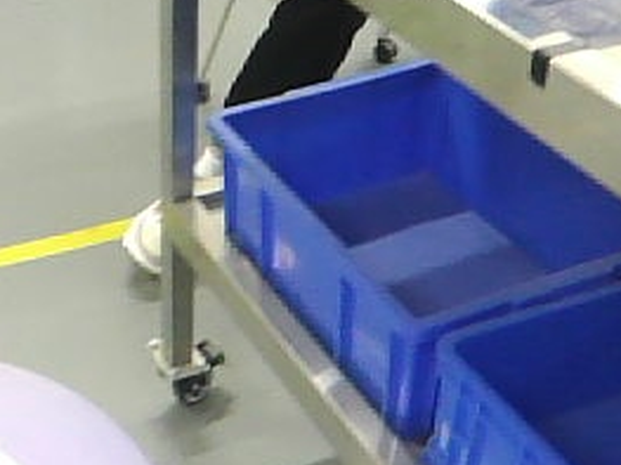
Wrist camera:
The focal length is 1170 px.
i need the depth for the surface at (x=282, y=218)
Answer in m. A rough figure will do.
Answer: 1.3
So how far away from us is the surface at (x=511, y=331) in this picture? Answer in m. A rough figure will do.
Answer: 1.2
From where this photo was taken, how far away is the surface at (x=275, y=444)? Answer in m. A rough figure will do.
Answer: 1.8
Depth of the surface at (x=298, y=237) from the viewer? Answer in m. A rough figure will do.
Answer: 1.3
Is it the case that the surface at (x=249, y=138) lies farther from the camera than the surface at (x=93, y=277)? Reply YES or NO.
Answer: NO
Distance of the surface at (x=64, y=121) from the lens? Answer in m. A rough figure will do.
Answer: 2.6
